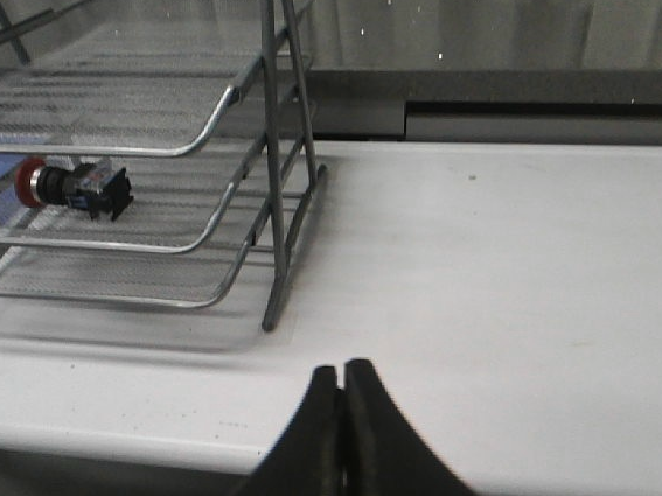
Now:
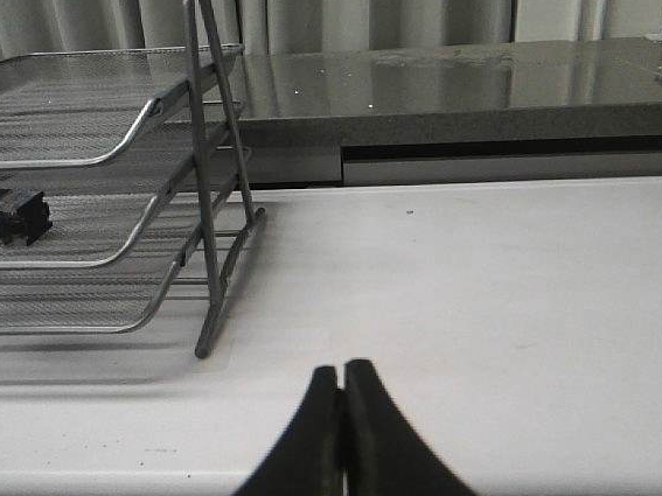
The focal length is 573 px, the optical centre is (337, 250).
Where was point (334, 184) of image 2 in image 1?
[396, 138]
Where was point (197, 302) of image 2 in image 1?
[264, 270]
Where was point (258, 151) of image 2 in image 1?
[323, 101]
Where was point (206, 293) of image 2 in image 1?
[272, 262]
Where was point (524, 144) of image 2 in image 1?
[601, 106]
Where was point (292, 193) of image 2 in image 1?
[354, 146]
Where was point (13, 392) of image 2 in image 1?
[100, 352]
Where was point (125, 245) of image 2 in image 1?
[203, 234]
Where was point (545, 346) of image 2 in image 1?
[601, 345]
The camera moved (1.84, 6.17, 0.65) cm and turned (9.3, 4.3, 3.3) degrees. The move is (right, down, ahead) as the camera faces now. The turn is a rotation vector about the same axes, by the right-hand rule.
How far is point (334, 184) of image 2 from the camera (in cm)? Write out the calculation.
Match in image 1: (396, 138)
Lens distortion: small
Corrected for the turn = (396, 138) rotated by (-9.3, -4.3, -3.3) degrees = (348, 231)
Disparity in y = 231 - 184 = 47 px
Pixels from centre = 231 - 250 = -19 px
Depth = (focal length · move down - pixels from centre · move ahead) / disparity = (573 · 6.17 - (-19) · 0.65) / 47 = (3535.41 - (-12.35)) / 47 = 3547.76 / 47 = 75.5 cm
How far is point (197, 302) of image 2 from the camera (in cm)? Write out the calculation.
Match in image 1: (264, 270)
Lens distortion: small
Corrected for the turn = (264, 270) rotated by (-9.3, -4.3, -3.3) degrees = (222, 371)
Disparity in y = 371 - 302 = 69 px
Pixels from centre = 371 - 250 = 121 px
Depth = (focal length · move down - pixels from centre · move ahead) / disparity = (573 · 6.17 - 121 · 0.65) / 69 = (3535.41 - 78.65) / 69 = 3456.76 / 69 = 50.1 cm
